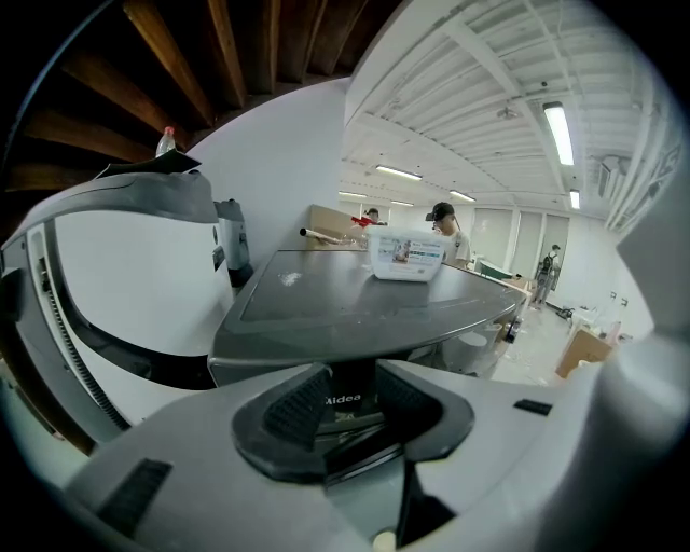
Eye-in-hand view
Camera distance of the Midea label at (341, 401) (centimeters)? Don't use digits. thirteen centimetres
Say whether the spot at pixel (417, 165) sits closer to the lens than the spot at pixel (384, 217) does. yes
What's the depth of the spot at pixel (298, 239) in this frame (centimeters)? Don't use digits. one hundred forty-four centimetres
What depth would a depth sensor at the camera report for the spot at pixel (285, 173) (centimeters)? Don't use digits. one hundred nineteen centimetres
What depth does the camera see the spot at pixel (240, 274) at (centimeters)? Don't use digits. ninety-two centimetres
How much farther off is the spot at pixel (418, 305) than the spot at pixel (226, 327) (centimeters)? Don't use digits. seven centimetres
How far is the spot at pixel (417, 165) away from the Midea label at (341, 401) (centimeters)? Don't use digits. four hundred twenty-two centimetres
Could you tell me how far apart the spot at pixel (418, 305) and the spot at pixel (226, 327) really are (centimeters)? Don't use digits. twenty-three centimetres
